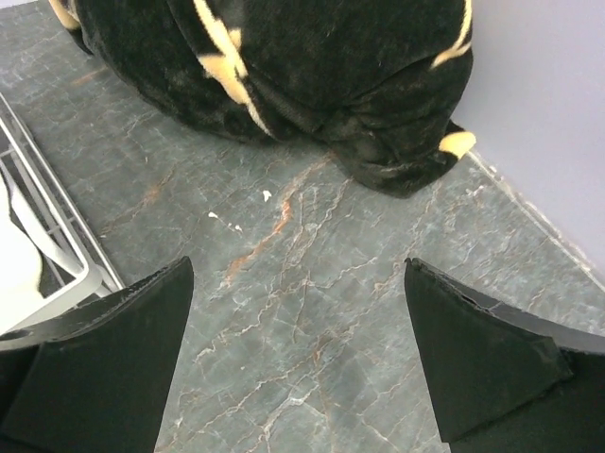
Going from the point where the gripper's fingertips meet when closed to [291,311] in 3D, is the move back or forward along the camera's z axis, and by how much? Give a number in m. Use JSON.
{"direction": "forward", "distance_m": 0.112}

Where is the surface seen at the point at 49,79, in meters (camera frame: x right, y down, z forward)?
(-0.253, -0.149, 0.366)

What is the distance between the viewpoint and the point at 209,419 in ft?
0.743

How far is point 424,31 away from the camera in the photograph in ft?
0.769

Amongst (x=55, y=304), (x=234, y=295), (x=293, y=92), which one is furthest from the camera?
(x=234, y=295)

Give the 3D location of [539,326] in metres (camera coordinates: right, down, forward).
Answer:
(0.052, 0.022, 0.081)

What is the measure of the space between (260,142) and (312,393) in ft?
0.701

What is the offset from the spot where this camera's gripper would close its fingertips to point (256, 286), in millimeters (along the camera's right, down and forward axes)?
(-32, 26, 121)

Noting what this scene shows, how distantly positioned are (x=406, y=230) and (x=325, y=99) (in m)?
0.124

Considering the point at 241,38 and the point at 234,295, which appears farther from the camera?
the point at 234,295

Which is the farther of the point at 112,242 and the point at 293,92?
the point at 112,242

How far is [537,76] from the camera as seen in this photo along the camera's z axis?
10.87 inches

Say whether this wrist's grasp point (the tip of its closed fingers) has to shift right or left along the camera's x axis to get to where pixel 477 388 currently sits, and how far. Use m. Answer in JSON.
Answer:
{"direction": "right", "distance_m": 0.044}

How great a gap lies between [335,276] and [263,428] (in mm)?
112

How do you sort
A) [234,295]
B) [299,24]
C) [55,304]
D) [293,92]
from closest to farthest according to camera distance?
[55,304] → [299,24] → [293,92] → [234,295]

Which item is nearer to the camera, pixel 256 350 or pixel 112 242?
pixel 256 350

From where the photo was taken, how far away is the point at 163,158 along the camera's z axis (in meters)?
0.324

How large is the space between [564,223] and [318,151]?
21.5 centimetres

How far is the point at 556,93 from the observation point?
0.886 feet

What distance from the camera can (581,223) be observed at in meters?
0.295

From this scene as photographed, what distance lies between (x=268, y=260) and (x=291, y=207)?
51 millimetres

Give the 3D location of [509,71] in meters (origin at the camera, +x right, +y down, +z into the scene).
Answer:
(0.165, -0.125, 0.292)

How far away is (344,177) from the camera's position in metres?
0.321

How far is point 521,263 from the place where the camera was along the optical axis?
28.8 cm

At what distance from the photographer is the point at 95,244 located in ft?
0.901

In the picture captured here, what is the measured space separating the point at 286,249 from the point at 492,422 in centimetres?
21.2

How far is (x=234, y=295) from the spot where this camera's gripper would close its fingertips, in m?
0.129
